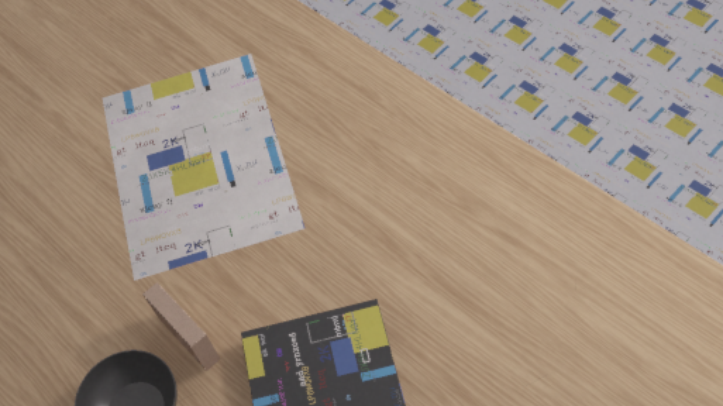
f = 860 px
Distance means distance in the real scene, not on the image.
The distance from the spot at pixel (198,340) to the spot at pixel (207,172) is 0.27 m.
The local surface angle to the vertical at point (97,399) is 43 deg.
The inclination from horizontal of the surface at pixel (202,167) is 0 deg.
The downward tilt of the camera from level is 56 deg.
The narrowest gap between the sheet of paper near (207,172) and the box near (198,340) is 0.05 m.
